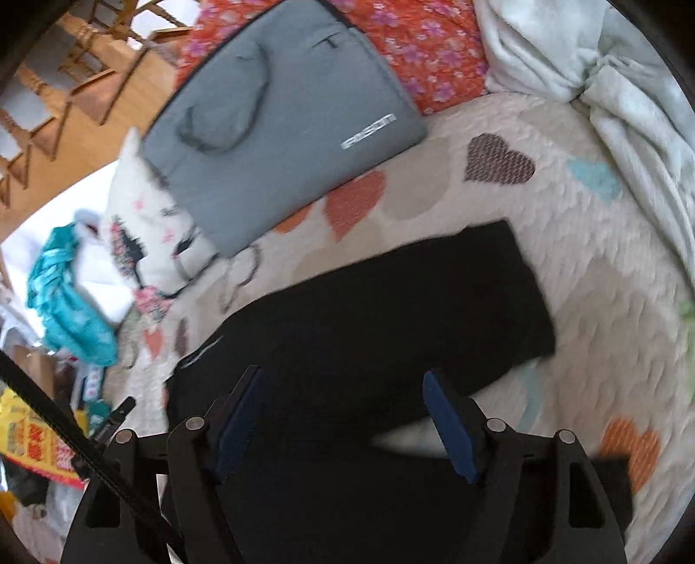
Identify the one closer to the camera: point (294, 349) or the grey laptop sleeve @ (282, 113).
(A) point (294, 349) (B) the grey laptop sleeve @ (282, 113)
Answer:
A
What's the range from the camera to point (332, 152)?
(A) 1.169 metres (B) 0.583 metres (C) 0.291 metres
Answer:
C
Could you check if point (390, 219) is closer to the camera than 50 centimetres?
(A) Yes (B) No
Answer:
A
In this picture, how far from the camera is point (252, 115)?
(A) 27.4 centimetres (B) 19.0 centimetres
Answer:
A
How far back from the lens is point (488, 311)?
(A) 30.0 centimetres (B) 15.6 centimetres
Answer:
B
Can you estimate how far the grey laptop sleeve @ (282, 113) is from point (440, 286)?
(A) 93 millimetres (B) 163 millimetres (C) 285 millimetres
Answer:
C
